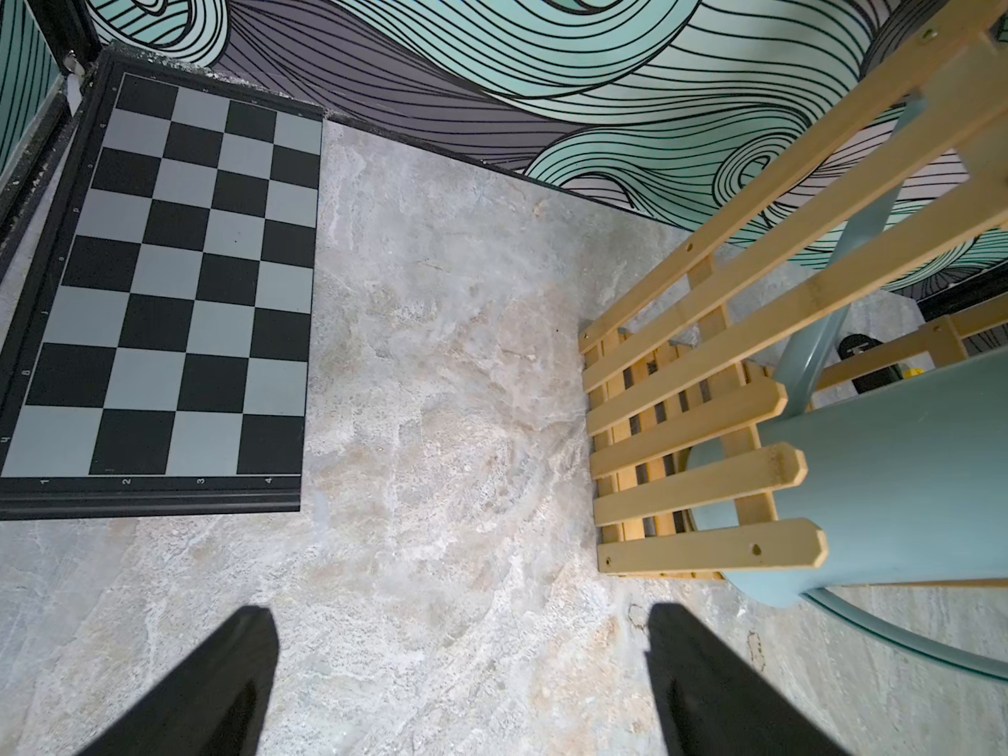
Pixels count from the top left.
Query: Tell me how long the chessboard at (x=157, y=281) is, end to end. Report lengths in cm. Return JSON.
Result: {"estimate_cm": 31.5}
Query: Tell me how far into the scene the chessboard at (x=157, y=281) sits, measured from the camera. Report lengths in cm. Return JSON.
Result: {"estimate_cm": 27.2}
